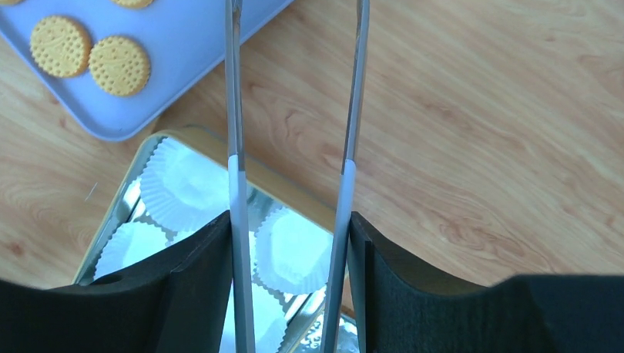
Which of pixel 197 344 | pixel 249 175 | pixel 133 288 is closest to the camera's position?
pixel 133 288

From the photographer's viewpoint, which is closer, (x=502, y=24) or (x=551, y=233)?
(x=502, y=24)

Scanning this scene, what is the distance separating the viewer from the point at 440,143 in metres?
0.28

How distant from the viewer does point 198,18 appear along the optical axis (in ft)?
0.86

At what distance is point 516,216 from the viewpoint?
29.8 centimetres

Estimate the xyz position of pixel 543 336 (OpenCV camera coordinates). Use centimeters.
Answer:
(2.1, 1.5, 3.1)

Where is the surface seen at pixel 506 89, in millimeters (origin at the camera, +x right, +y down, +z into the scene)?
(160, -71, 273)

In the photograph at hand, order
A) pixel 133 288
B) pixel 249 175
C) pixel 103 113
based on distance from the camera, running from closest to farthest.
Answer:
1. pixel 133 288
2. pixel 249 175
3. pixel 103 113

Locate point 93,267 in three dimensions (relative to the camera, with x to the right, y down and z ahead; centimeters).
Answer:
(-19.1, 7.9, 28.4)

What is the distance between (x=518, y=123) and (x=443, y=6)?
11.5 cm

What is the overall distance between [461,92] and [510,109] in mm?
44

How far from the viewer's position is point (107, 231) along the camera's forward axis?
27.7 cm

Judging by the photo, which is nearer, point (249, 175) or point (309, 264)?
point (249, 175)

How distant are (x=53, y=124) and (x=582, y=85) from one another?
0.45 metres

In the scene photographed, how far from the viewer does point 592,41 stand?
26.3cm

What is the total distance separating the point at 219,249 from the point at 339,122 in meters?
0.20

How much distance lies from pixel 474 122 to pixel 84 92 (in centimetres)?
33.3

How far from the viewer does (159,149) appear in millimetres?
263

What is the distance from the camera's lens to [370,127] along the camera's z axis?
0.929 ft

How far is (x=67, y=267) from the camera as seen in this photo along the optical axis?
323 mm

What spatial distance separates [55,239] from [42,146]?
0.299 ft

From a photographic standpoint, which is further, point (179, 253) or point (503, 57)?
point (503, 57)

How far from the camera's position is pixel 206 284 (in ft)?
0.30
